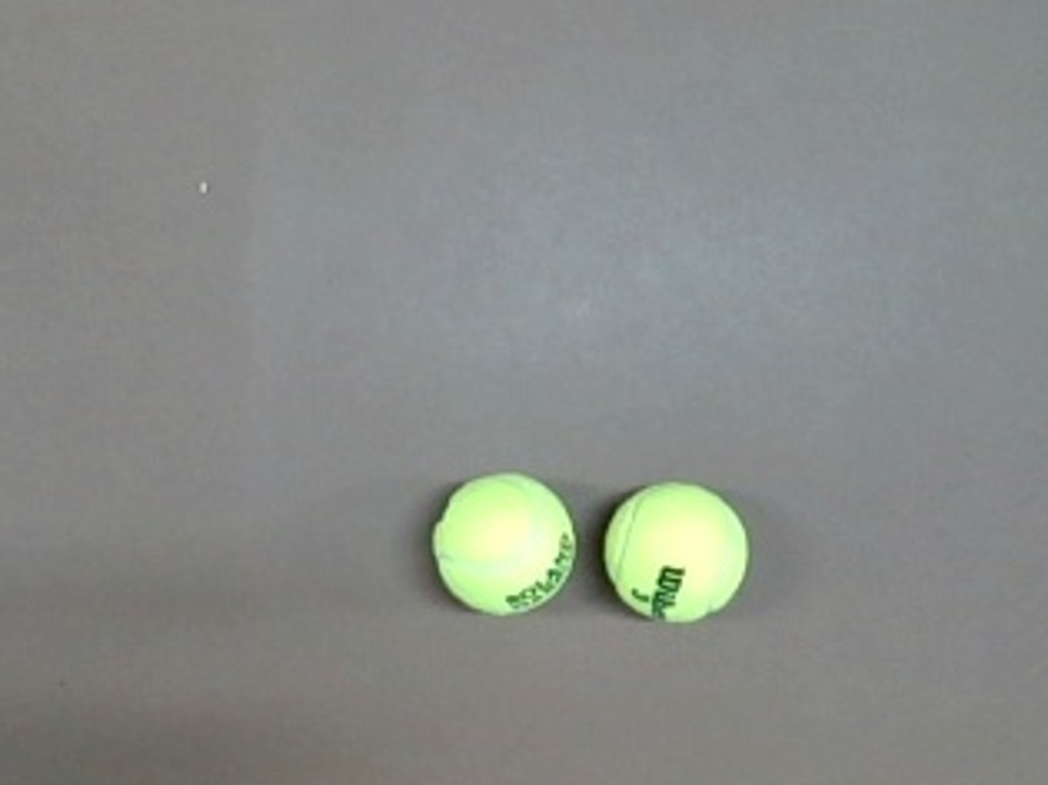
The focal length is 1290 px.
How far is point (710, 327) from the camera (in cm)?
64.2
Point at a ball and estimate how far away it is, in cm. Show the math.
Pixel: (507, 533)
Edges: (504, 473), (504, 613)
Apparent size = 613 - 473 = 140 px
Physical size ≈ 6.5 cm
Distance = focal length · physical size / apparent size = 1290 · 6.5 / 140 = 59.9 cm
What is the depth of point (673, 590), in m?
0.596
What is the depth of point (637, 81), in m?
0.628
